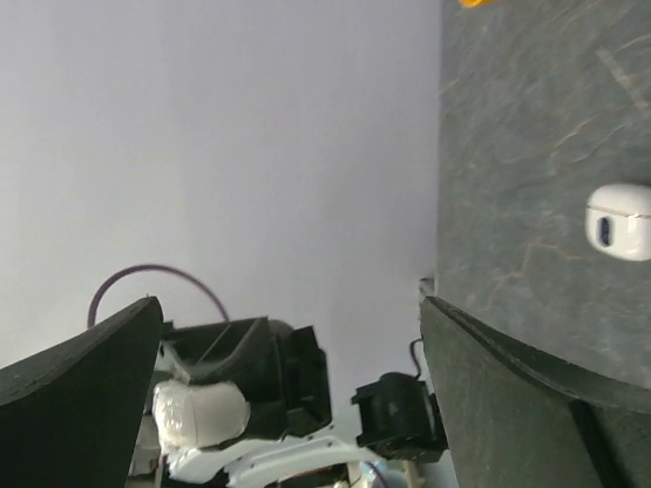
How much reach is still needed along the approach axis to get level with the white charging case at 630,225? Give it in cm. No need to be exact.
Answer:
10
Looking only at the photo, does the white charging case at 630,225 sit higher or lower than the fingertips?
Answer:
higher
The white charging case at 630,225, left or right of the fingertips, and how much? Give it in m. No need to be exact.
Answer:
right by 0.20
